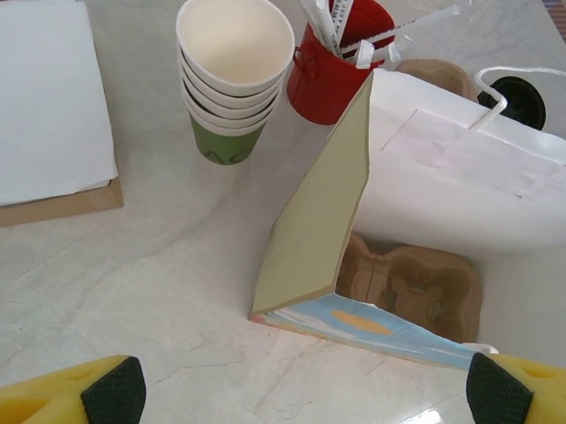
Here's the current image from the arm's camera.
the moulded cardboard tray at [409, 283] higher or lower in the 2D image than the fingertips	higher
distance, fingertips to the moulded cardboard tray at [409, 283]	34 centimetres
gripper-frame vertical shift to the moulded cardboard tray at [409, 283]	16 centimetres down
